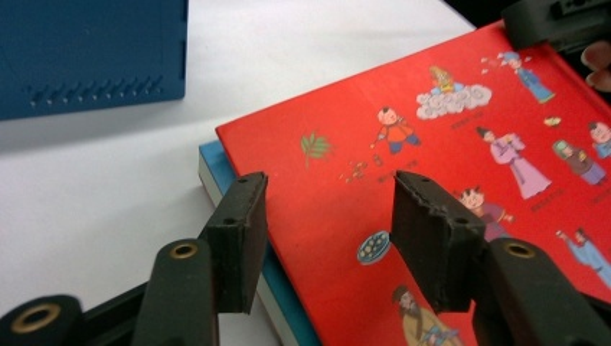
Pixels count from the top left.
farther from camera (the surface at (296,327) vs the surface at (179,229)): the surface at (179,229)
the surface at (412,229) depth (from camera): 8.4 centimeters
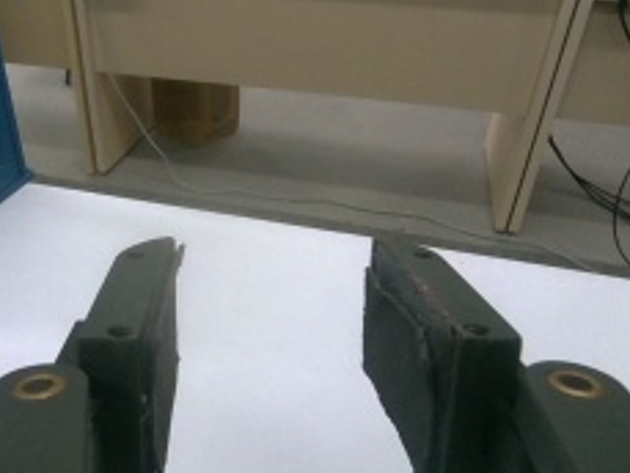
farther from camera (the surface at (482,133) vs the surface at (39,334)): the surface at (482,133)
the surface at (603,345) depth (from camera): 32.8 centimeters
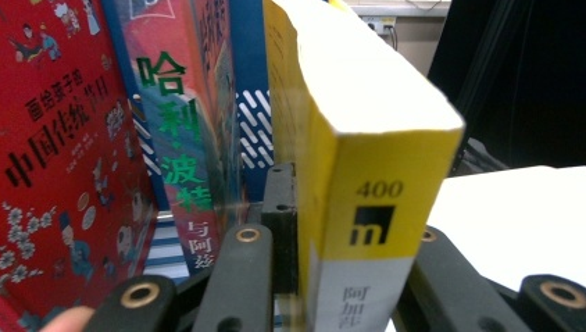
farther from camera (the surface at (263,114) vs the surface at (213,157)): the surface at (263,114)
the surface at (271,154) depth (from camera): 31.4 centimeters
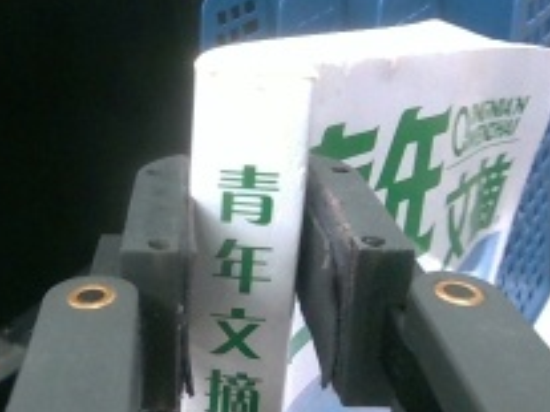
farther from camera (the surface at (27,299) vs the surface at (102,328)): the surface at (27,299)
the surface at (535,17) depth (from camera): 35.5 centimeters
